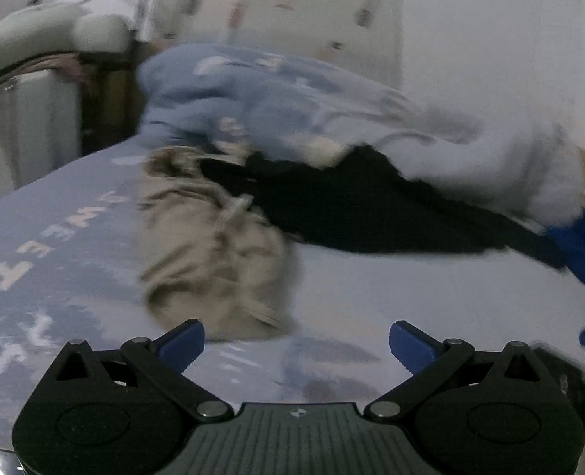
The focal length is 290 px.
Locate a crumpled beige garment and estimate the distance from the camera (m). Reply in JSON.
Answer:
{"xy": [212, 261], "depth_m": 0.328}

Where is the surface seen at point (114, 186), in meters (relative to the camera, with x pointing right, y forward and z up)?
(-0.345, 0.488, 0.104)

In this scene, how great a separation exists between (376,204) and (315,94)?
0.460 meters

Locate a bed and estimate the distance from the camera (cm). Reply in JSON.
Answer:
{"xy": [407, 300], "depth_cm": 33.2}

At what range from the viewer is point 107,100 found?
2.955 ft

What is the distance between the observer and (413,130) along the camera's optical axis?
792mm

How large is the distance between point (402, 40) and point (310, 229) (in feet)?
3.486

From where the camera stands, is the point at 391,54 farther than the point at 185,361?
Yes

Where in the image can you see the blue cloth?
(581, 253)

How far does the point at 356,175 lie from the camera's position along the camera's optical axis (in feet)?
1.819

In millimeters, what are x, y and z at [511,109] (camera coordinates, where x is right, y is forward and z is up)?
(1008, 984, 620)

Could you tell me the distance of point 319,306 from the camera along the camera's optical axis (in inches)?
11.87

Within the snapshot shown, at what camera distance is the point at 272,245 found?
36.2 cm

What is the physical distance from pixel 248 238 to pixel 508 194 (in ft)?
2.617

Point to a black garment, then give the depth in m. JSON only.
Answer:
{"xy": [368, 206], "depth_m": 0.454}

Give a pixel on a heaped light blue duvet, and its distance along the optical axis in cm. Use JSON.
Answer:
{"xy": [290, 101], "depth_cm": 65.1}

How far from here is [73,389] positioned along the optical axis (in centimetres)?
5.2

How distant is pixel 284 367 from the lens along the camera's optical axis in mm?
230

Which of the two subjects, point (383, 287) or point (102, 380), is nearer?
point (102, 380)

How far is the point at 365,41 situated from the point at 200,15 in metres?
0.713

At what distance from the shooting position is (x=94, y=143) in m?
0.916

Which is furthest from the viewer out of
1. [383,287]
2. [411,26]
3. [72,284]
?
[411,26]
